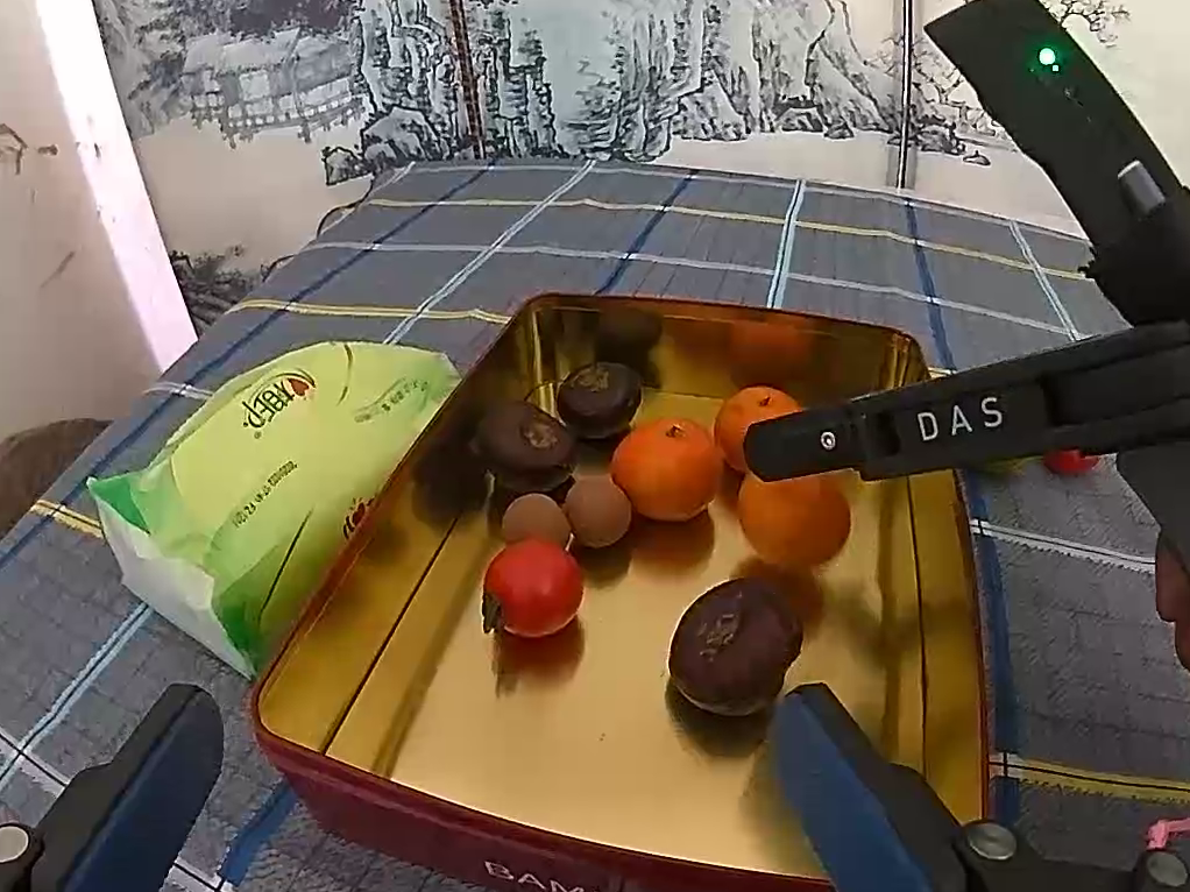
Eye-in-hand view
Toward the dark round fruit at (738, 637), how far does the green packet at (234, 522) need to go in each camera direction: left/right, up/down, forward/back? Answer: right by 15.1 cm, down by 3.1 cm, back by 2.7 cm
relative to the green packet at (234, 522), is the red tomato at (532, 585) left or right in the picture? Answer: right
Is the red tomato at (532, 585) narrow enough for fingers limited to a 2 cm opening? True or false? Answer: false
